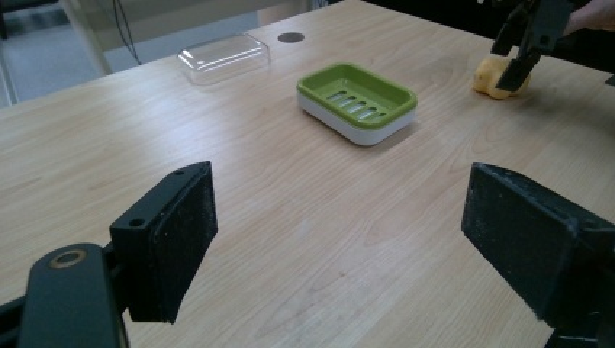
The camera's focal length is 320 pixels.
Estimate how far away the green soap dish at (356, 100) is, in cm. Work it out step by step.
Real size ≈ 13.9 cm
Edge pixels: (300, 80), (403, 125)
Apparent size = √((403 − 300)² + (125 − 80)²) = 112 px
Depth = focal length × real size ÷ apparent size = 320 × 13.9 ÷ 112 = 39.7 cm
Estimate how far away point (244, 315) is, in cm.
22.5
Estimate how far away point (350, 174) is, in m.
0.321
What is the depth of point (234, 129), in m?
0.385
